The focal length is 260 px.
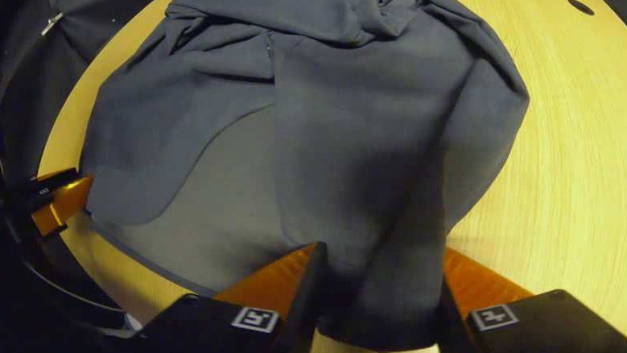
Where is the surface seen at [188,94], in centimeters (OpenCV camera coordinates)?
(-12.5, -8.2, 21.9)

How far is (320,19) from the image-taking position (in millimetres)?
186

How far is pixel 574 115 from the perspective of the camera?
0.127m

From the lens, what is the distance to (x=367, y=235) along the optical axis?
0.144 meters

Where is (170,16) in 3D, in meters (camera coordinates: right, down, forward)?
(-0.217, -0.229, 0.251)

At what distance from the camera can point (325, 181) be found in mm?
160

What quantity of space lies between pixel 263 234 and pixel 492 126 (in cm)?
17.1

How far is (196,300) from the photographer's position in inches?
3.13

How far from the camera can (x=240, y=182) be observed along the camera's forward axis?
17.7 cm

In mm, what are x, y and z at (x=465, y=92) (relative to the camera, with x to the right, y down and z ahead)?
(107, -66, 151)

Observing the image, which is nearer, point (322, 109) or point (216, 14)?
point (322, 109)

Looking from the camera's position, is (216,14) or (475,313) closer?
(475,313)

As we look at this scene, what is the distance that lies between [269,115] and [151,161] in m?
0.124

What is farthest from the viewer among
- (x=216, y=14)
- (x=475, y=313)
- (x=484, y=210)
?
(x=216, y=14)

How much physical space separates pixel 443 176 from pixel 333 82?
111 mm

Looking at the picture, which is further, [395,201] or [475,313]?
[395,201]

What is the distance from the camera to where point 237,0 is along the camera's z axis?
21.6cm

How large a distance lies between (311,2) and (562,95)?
0.256 m

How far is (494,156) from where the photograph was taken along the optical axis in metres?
0.135

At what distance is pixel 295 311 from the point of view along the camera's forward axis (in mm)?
85

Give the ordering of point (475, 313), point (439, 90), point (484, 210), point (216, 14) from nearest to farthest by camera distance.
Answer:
point (475, 313), point (484, 210), point (439, 90), point (216, 14)

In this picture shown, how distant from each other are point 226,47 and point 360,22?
0.465 ft

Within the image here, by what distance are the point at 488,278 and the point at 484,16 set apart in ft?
0.947
